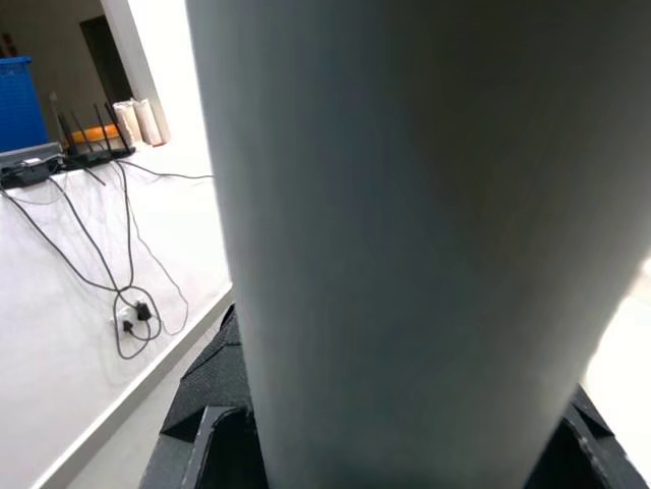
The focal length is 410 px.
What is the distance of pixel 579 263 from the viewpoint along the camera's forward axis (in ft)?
0.16

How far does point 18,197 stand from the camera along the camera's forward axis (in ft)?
3.30

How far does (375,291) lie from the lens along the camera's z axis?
0.05m

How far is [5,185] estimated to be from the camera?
982 mm

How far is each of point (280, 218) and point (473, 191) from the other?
0.071 ft

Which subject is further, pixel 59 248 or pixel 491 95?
pixel 59 248

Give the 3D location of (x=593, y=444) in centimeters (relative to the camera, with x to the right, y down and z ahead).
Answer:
(4.0, 3.1, 6.2)

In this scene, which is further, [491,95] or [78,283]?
[78,283]

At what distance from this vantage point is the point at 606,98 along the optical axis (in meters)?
0.04

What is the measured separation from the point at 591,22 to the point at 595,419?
59 mm

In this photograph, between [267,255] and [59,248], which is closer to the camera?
[267,255]

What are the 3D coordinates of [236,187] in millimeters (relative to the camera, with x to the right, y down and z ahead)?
(-11, -6, 50)

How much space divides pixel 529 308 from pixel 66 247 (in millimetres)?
1291

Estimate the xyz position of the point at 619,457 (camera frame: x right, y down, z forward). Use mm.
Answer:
(43, 33, 61)

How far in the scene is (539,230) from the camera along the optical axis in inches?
1.77

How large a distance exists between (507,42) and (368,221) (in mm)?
22

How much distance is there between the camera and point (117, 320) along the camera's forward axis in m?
1.25

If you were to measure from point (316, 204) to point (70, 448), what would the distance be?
4.501 ft

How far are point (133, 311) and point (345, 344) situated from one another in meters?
1.42

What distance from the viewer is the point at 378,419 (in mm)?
57

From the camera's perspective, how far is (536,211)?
0.04m
